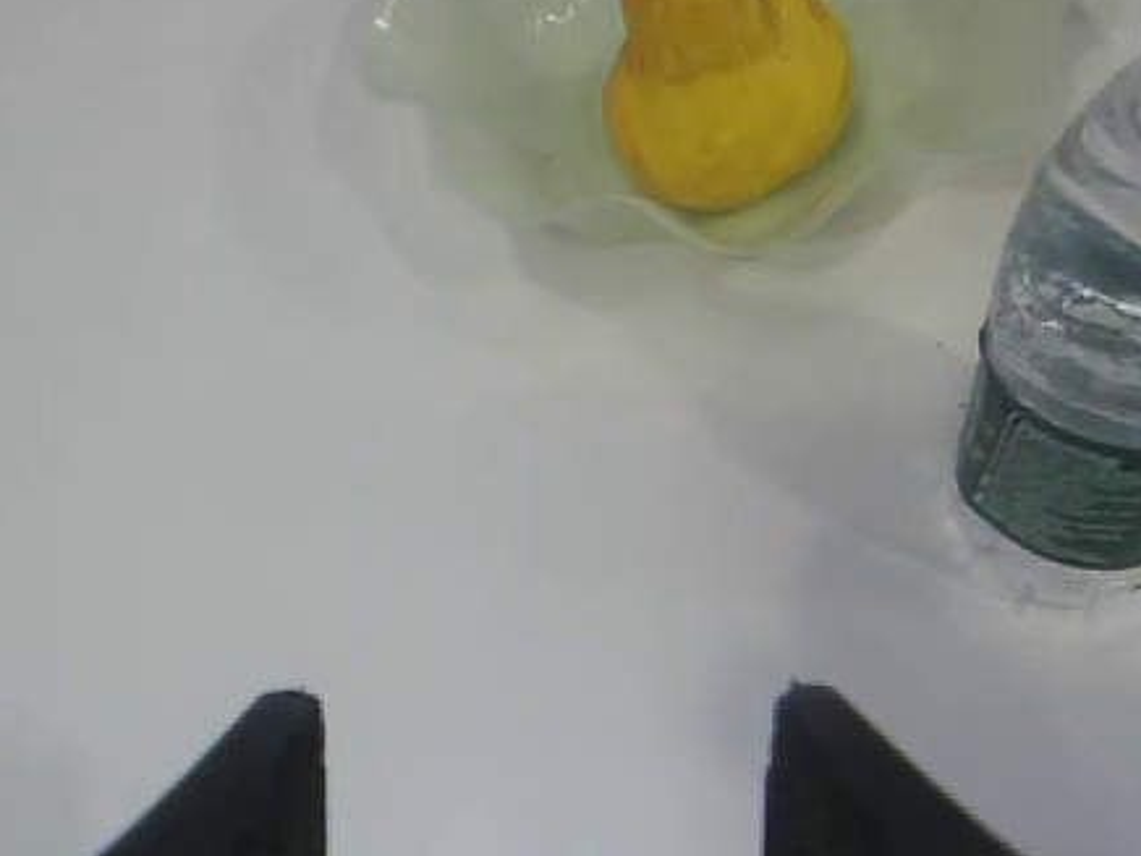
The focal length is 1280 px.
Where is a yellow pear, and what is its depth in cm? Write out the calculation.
Pixel: (726, 71)
Edges: (618, 55), (852, 96)
Apparent size = sqrt((852 - 618)**2 + (96 - 55)**2) = 238 px
Actual size ~ 7.0 cm
Distance = focal length * actual size / apparent size = 1280 * 7.0 / 238 = 37.6 cm
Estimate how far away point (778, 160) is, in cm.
37.7
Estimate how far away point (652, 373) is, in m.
0.382
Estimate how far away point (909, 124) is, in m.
0.414
